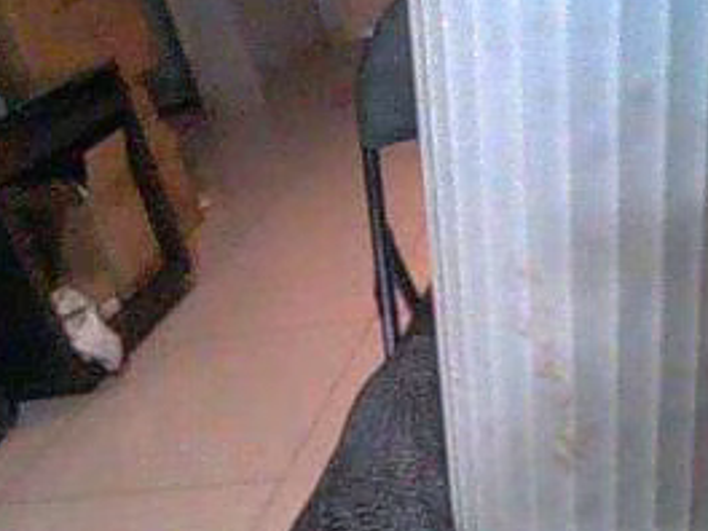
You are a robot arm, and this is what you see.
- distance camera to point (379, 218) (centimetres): 111.3
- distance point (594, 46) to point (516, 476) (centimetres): 2.6
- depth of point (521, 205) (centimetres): 5.9
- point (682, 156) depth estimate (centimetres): 6.0
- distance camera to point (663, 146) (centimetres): 5.9
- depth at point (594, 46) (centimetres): 5.5
